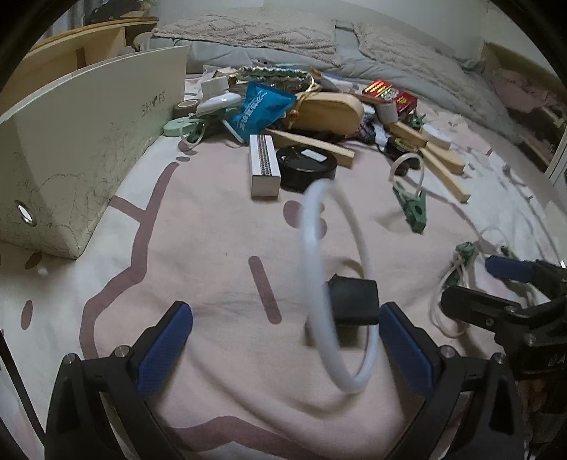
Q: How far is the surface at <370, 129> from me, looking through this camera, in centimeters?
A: Around 23.9 centimeters.
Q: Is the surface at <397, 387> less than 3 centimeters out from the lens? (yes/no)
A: No.
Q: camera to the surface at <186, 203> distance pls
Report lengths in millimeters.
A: Around 144 millimeters.
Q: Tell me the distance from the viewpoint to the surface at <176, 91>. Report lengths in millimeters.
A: Around 249 millimeters.
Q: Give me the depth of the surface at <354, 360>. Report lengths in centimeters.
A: Around 8.5 centimeters.
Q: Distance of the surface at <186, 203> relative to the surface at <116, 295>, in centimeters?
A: Around 7.8 centimeters.
